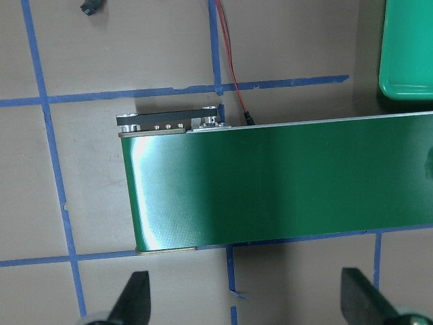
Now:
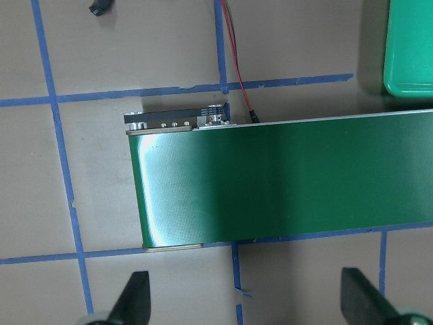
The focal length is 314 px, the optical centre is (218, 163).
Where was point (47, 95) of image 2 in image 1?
[37, 95]
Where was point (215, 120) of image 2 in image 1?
[209, 122]
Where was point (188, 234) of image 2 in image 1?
[182, 237]
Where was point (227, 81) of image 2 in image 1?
[222, 82]
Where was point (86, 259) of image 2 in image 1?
[78, 262]
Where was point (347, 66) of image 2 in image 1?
[343, 67]
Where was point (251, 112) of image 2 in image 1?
[246, 113]
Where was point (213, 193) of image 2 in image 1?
[207, 196]
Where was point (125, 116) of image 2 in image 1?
[118, 118]
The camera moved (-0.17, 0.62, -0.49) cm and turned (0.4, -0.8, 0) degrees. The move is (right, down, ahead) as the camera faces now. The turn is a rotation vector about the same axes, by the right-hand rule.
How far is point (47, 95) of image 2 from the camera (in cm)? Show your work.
Same point in image 1: (37, 95)
Lens distortion: small
With the camera's turn undone = (37, 95) rotated by (-0.4, 0.8, 0) degrees = (43, 98)
Disparity in x = 43 - 47 = -4 px, too small to triangulate
Depth by eye ~ 43.3 cm
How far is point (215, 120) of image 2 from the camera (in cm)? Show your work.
Same point in image 1: (209, 122)
Lens distortion: small
With the camera's turn undone = (209, 122) rotated by (-0.4, 0.8, 0) degrees = (213, 124)
Disparity in y = 124 - 120 = 4 px, too small to triangulate
Depth by eye ~ 41.0 cm
